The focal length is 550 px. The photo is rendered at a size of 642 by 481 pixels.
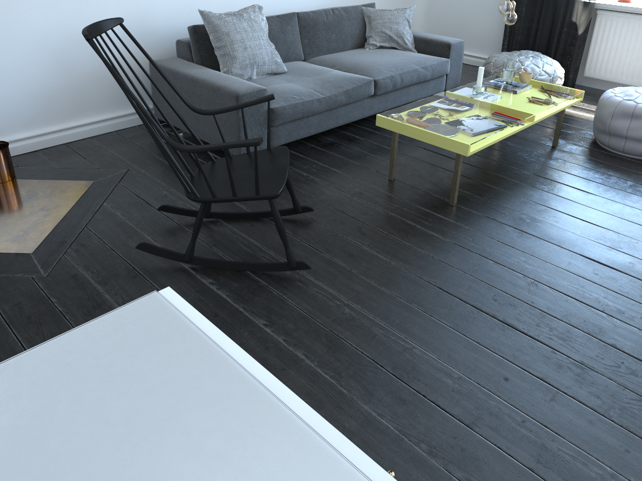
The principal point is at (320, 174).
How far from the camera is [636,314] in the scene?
86.6 inches

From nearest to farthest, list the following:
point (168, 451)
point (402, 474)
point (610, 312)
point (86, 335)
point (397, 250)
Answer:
point (402, 474)
point (610, 312)
point (397, 250)
point (168, 451)
point (86, 335)

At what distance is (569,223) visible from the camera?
284 centimetres

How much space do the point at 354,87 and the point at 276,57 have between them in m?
0.58

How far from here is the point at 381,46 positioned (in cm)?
474

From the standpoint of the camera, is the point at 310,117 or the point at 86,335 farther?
the point at 86,335

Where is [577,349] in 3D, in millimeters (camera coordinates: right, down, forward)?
(931, 637, 2008)

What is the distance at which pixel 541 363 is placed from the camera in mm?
1943

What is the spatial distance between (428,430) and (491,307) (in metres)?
0.69

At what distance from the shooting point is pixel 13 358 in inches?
365

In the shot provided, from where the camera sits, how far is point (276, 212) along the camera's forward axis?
2288mm

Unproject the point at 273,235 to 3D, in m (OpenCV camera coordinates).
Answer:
(-0.23, 0.30, 2.67)

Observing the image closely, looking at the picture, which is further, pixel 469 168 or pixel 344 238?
pixel 469 168

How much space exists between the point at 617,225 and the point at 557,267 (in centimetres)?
61

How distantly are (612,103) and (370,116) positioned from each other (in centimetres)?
167

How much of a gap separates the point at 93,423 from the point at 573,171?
343 inches

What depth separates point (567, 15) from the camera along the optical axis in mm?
4899

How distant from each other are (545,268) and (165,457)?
8.33 m

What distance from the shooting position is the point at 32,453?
28.3 ft

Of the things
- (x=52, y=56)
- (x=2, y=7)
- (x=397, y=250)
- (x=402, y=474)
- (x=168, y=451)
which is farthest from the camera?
(x=168, y=451)

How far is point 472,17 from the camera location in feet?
18.7

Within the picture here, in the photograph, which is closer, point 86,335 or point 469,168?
point 469,168

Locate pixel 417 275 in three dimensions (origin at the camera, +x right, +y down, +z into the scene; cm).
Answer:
(42, 44, 240)
